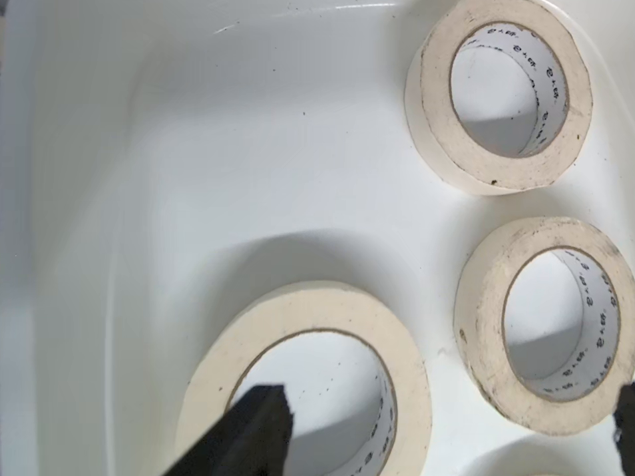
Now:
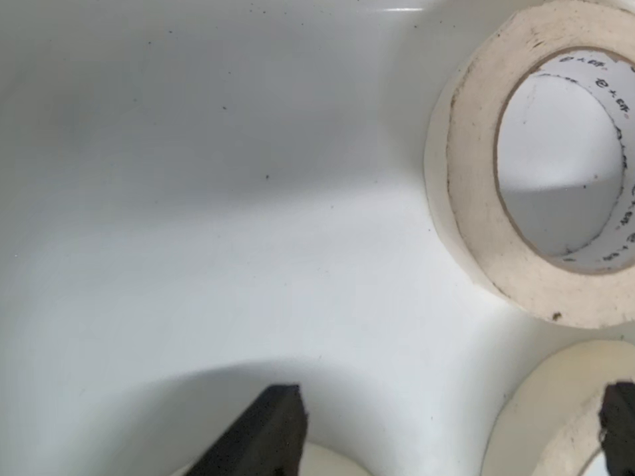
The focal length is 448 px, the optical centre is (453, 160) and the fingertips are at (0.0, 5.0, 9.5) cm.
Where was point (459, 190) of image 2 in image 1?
[429, 106]
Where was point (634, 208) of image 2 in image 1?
[543, 127]
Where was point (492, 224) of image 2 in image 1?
[451, 126]
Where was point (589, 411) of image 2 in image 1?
[517, 239]
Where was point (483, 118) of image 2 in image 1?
[441, 64]
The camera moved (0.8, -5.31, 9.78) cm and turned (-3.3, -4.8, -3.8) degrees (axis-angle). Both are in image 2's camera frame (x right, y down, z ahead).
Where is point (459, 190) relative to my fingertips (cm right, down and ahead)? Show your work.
Same point in image 1: (429, 106)
Lens distortion: small, but non-square pixels can throw off triangulation
Depth by eye: about 15.7 cm
Right of the camera = (x - centre x) * depth / focal length = (459 - 453) * 15.7 / 448 = 0.2 cm
Down from the camera = (y - centre y) * depth / focal length = (190 - 160) * 15.7 / 448 = 1.1 cm
Offset = (right, down, depth) - fingertips = (0.2, 1.1, 15.7) - (0.0, 5.0, 9.5) = (0.2, -3.9, 6.2) cm
Is that point where the fingertips would close? no
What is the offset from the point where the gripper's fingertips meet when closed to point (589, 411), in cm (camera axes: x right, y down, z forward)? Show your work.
Same point in image 1: (517, 239)
Lens distortion: small
With the camera's turn undone = (517, 239) rotated by (3.3, 4.8, 3.8) degrees = (550, 219)
Shift in y = 219 - 411 = -192 px
Pixels from centre = 219 - 160 = 59 px
Depth = (focal length * move down - pixels from centre * move ahead) / shift = (448 * (-5.31) - 59 * 9.78) / (-192) = (-2378.88 - 577.02) / (-192) = -2955.9 / (-192) = 15.4 cm
Right of the camera: about 4.7 cm
Down from the camera: about 8.1 cm
Offset = (right, down, depth) - fingertips = (4.7, 8.1, 15.4) - (0.0, 5.0, 9.5) = (4.7, 3.1, 5.9) cm
Is that point where the fingertips would close? no
